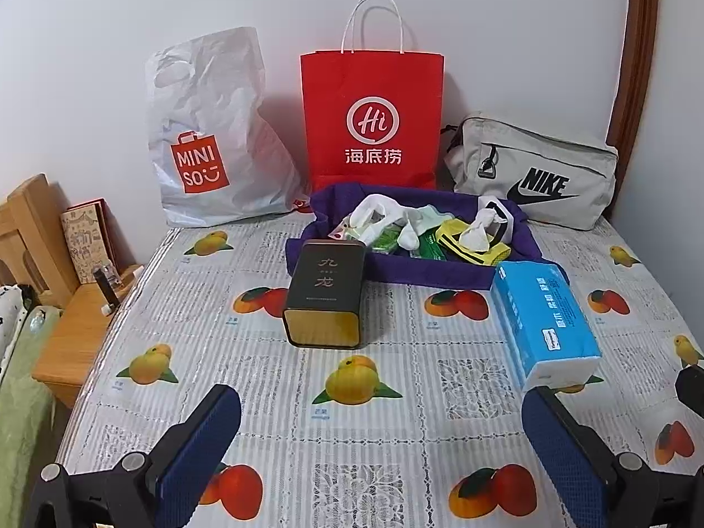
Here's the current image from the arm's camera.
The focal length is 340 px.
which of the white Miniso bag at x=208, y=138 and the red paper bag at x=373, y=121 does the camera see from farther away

The red paper bag.

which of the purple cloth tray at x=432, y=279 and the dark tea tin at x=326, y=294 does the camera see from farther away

The purple cloth tray.

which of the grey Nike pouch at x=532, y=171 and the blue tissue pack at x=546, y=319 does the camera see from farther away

The grey Nike pouch.

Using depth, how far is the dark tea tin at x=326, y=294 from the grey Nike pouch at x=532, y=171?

44.2 centimeters.

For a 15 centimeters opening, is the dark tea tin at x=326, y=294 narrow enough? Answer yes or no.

Yes.

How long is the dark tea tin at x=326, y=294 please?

13.2 centimeters.

